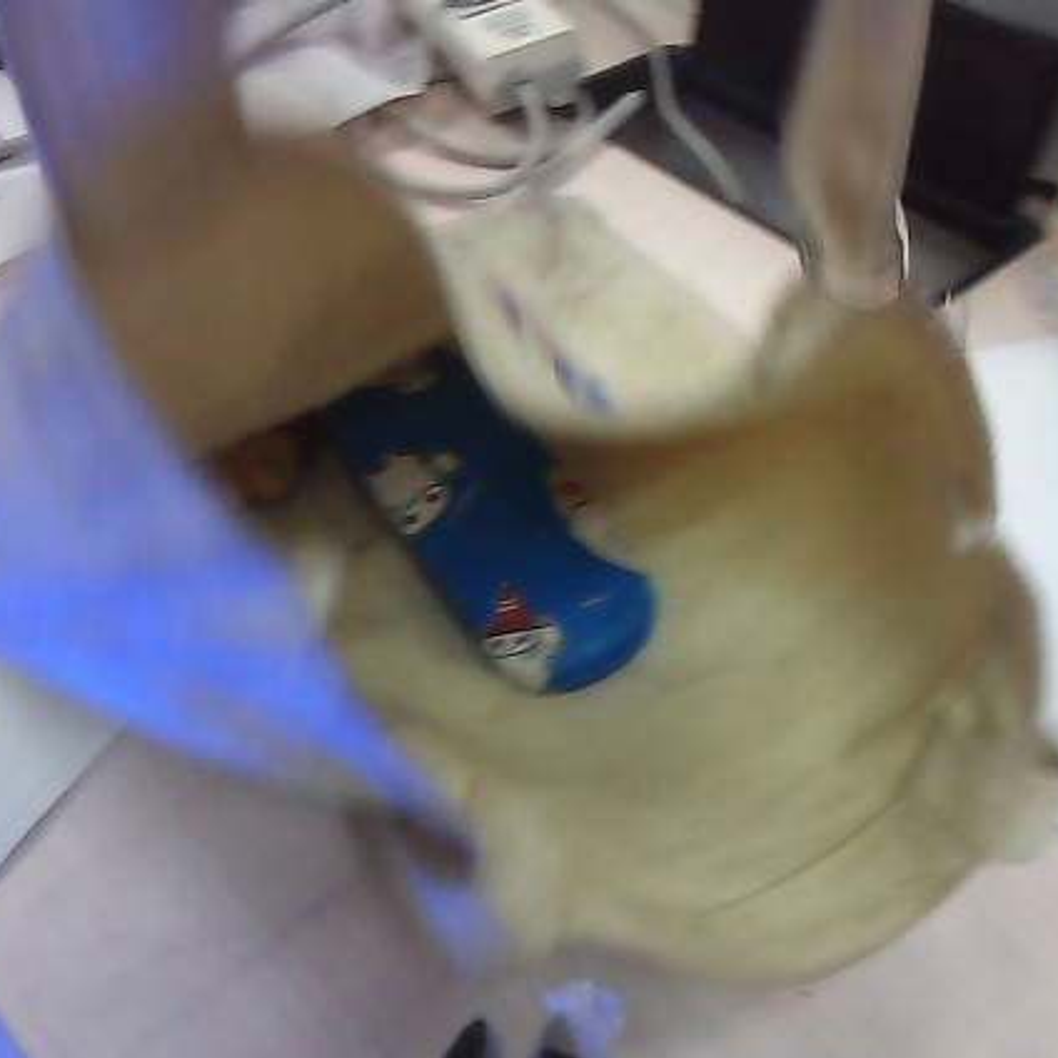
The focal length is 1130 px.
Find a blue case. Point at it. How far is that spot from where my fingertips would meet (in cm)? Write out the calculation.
Where the fingertips would meet: at (514, 1037), depth ≈ 9.6 cm
Blue case: at (560, 617), depth ≈ 34.6 cm
Forward = object depth - fingertip depth = 34.6 - 9.6 = 25.0 cm
Right of the fingertips ≈ -1.0 cm
Down from the fingertips ≈ -3.0 cm
Distance = √(forward² + right² + down²) = √(25.0² + (-1.0)² + (-3.0)²) = 25.2 cm
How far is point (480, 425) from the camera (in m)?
0.38
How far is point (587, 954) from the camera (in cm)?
31.9
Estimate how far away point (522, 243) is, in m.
0.51
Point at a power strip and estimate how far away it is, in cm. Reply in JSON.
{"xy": [497, 43], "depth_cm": 58.4}
